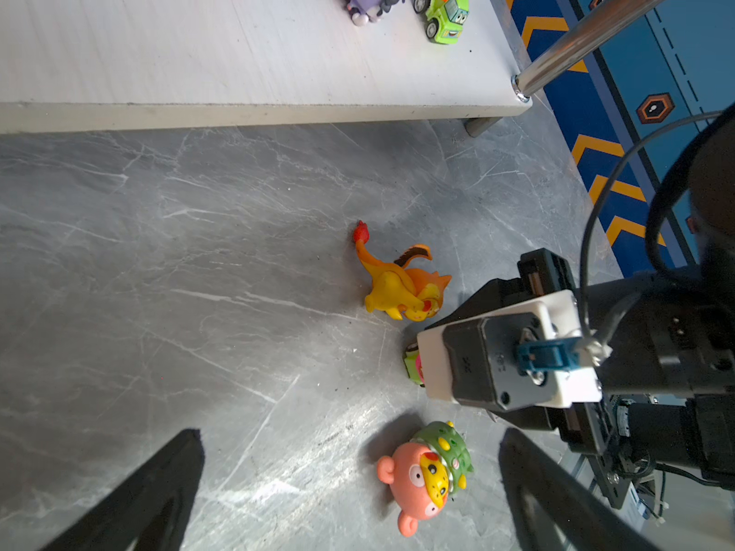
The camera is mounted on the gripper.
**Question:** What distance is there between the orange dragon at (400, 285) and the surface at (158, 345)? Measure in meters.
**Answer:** About 0.151 m

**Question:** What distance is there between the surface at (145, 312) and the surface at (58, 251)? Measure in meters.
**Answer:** About 0.048 m

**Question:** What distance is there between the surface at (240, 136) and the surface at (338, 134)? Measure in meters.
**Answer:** About 0.088 m

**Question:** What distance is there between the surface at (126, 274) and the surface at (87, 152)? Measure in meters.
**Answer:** About 0.068 m

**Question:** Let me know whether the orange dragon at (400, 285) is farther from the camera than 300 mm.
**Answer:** Nope

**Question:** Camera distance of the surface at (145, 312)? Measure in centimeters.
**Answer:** About 16.1 cm

